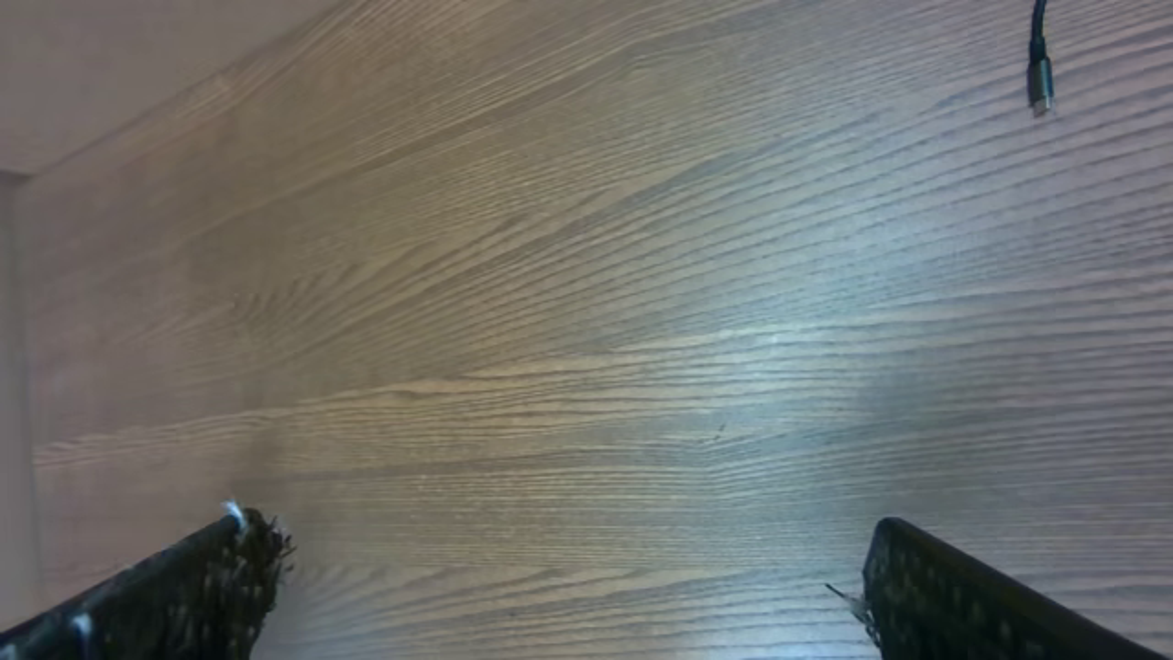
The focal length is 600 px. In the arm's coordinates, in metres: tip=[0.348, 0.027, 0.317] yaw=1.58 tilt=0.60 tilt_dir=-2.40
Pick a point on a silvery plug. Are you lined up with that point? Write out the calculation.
Silvery plug: at (1040, 79)
Spot straight below the gripper: (791, 381)
Offset right in the image ≈ 0.134 m
Offset up in the image ≈ 0.177 m
Image right, in the arm's axes = (cos(yaw), sin(yaw)) = (cos(1.58), sin(1.58)) = (-0.009, 1.000)
Image up, in the arm's axes = (-sin(yaw), cos(yaw)) = (-1.000, -0.009)
Move = offset right × image right + offset up × image up = 0.134 × (-0.009, 1.000) + 0.177 × (-1.000, -0.009) = (-0.178, 0.132) m
New position = tip + move = (0.348, 0.027) + (-0.178, 0.132) = (0.170, 0.159) m
Distance to move = √((-0.178)² + 0.132²) = 0.222 m
Lined up (within 0.02 m)? 0.222 ≥ 0.02, so no
